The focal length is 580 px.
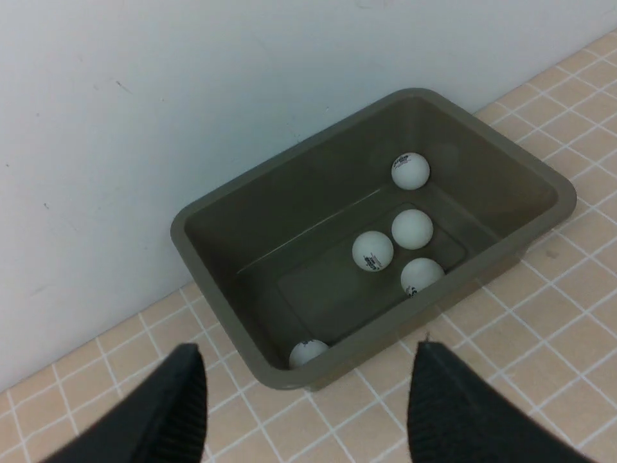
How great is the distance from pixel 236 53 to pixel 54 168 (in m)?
0.17

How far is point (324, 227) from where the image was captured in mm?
623

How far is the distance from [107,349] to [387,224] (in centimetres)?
31.3

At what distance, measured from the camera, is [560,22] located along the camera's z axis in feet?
2.27

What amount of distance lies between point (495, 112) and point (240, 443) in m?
0.47

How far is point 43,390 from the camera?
55.7 cm

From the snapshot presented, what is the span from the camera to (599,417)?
0.45 metres

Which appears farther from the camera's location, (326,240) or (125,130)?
(326,240)

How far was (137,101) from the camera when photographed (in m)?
0.47

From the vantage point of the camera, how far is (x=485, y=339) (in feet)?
1.67

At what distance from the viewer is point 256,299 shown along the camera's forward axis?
1.896 feet

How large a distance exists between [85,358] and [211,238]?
6.86 inches

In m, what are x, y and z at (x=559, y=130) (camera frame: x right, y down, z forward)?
(0.279, -0.112, 0.657)

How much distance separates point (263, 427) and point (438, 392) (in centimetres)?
42.2

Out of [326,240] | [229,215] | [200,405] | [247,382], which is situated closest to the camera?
[200,405]

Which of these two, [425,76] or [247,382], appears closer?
[247,382]

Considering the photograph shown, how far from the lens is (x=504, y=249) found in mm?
457

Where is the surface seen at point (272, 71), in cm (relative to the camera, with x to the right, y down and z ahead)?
(-3.2, -14.3, 51.8)

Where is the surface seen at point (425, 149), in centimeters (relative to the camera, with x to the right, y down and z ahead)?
(12.6, -8.8, 62.8)

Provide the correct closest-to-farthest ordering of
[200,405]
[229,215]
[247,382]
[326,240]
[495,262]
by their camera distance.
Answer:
[200,405], [495,262], [247,382], [229,215], [326,240]

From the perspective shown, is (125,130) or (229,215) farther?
(229,215)

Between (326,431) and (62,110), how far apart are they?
32.9 centimetres

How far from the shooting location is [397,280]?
0.56 meters
